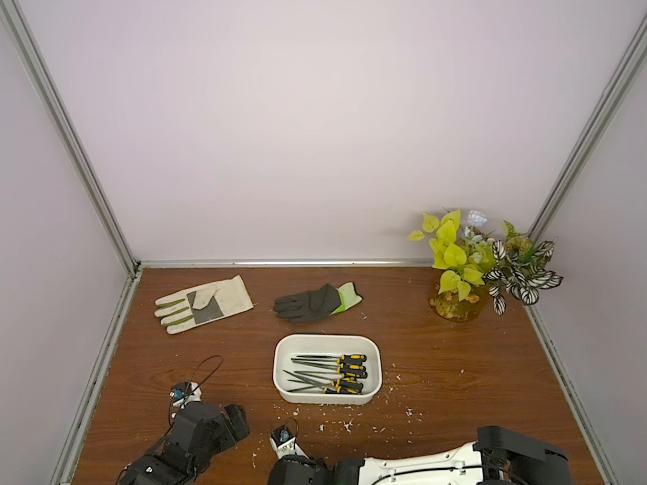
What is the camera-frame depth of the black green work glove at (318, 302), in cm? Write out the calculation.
Physical span ~ 24.2 cm
Edges: (278, 312), (359, 292)
Span in the image = sqrt((359 - 278)**2 + (312 - 292)**2) = 83 px
Focal length ~ 410 px
Distance from the camera = focal length * physical span / span in the image = 410 * 24.2 / 83 = 119.5 cm
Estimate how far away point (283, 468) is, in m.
0.624
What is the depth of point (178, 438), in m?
0.623
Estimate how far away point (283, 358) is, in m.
1.022
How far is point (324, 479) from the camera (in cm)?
62.7
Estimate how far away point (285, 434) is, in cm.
72.4
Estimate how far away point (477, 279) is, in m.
0.911
